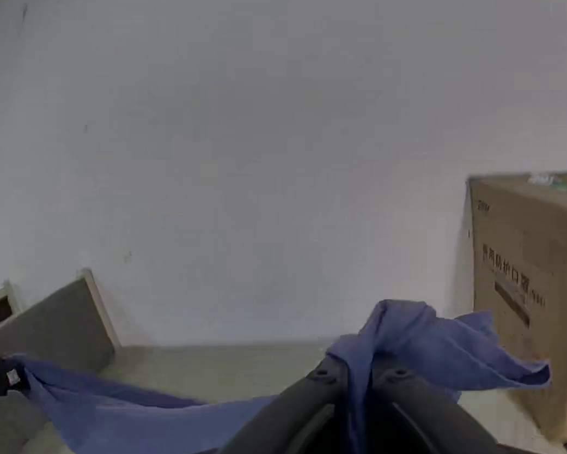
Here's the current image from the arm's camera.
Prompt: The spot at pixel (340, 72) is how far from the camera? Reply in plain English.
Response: From the viewpoint of this photo, the spot at pixel (340, 72) is 851 mm away.

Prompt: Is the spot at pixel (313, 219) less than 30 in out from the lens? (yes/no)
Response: No.

